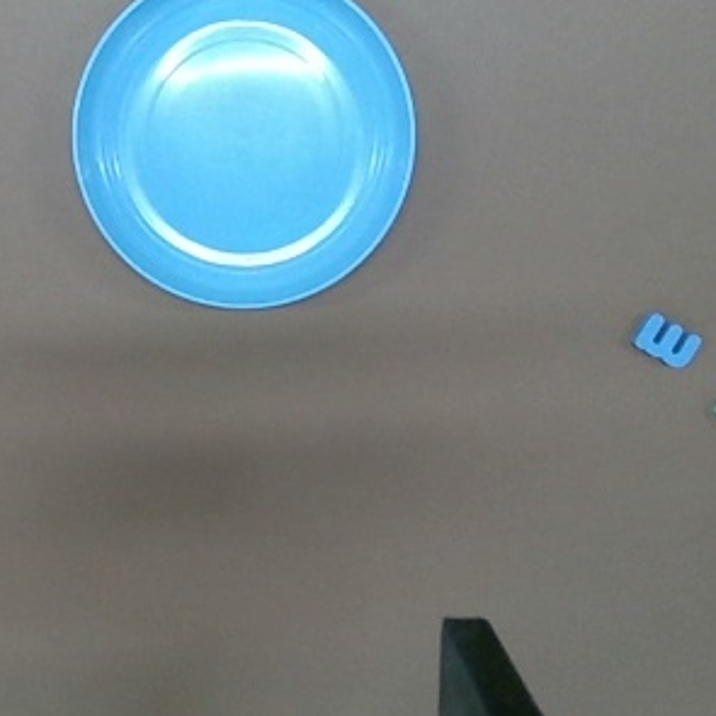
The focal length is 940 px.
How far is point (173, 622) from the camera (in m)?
0.612
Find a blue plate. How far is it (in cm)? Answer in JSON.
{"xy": [243, 117], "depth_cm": 55.3}
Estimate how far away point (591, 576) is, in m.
0.601
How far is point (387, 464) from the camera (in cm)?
59.2
